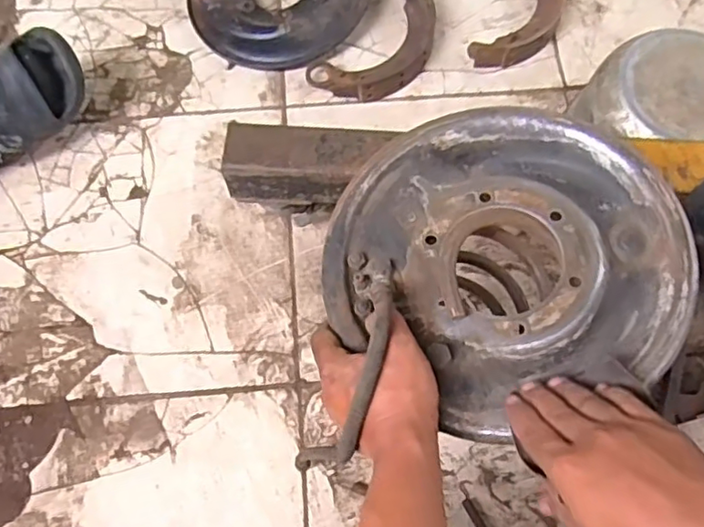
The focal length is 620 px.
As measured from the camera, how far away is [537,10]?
94.0 centimetres

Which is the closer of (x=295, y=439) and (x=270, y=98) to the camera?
(x=295, y=439)

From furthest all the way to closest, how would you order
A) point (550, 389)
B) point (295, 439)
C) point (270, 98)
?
point (270, 98), point (295, 439), point (550, 389)

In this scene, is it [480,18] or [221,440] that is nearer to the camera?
[221,440]

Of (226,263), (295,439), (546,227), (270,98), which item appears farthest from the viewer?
(270,98)

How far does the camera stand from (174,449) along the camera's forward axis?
707 mm

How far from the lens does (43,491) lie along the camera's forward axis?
68.8cm

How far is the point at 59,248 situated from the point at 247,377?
30.4cm

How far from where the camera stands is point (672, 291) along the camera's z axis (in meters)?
0.44

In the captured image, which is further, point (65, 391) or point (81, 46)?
point (81, 46)

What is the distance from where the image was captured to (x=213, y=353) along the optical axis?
29.60 inches

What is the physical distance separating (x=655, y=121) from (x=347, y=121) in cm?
39.5

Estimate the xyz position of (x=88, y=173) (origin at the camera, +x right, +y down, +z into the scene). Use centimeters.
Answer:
(-35.8, -11.9, 85.5)

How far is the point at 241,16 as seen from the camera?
91.4cm

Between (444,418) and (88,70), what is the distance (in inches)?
30.26

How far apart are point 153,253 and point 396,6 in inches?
19.79

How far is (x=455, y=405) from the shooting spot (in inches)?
17.01

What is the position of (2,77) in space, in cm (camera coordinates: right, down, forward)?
(-42.1, -22.1, 77.1)

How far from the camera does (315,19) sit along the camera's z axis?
2.979ft

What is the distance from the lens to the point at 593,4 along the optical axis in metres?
0.96

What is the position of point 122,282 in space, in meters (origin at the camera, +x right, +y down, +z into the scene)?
(-0.291, 0.026, 0.788)

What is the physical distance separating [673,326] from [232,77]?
0.70 metres

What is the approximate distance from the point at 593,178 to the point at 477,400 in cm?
20.5
